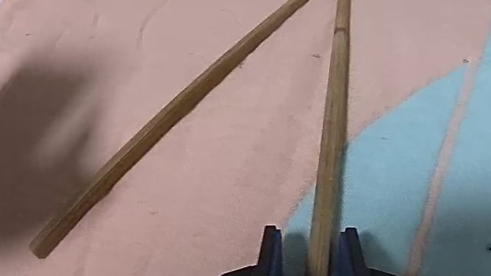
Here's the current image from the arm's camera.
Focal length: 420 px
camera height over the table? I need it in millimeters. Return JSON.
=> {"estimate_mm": 122}
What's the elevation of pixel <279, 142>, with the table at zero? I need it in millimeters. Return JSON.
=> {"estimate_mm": 0}
